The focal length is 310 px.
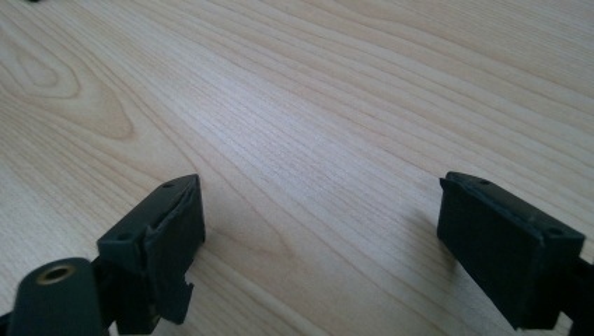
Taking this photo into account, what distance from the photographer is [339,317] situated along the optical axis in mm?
96

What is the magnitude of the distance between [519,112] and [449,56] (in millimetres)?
40

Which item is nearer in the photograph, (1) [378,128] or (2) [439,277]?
(2) [439,277]

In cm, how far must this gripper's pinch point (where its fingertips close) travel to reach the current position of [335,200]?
0.8

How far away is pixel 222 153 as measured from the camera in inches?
4.80

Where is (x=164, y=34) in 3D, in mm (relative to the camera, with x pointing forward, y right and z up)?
(153, -67, 68)

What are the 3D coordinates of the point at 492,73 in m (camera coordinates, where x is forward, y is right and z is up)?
(0.139, 0.090, 0.043)

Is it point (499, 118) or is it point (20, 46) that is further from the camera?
point (20, 46)

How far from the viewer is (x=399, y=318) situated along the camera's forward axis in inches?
3.77

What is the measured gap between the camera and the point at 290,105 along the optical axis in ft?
0.429

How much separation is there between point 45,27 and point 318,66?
14.3 centimetres

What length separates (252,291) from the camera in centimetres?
9.9

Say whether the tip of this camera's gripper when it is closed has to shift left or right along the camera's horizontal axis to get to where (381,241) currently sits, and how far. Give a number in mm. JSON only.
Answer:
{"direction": "right", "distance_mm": 21}

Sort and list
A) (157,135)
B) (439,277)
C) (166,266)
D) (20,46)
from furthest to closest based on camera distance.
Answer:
(20,46) → (157,135) → (439,277) → (166,266)

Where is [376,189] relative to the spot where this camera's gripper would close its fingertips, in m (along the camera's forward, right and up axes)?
(0.003, 0.021, -0.002)

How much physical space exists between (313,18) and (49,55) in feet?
0.430

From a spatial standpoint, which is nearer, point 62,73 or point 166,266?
point 166,266

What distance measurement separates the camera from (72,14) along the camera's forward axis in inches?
6.33

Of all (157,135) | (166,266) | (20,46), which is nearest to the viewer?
(166,266)

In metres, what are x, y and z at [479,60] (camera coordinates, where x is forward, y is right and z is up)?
(0.143, 0.087, 0.051)

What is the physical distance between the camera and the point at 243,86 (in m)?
0.136

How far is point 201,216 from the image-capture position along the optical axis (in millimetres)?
91

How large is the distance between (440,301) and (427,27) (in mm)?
130

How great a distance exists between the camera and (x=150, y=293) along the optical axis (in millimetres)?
61

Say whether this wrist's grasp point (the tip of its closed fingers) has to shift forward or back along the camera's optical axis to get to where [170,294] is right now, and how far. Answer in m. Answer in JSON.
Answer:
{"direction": "back", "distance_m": 0.044}

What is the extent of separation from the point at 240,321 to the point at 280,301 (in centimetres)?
1.4

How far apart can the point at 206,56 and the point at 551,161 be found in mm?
155
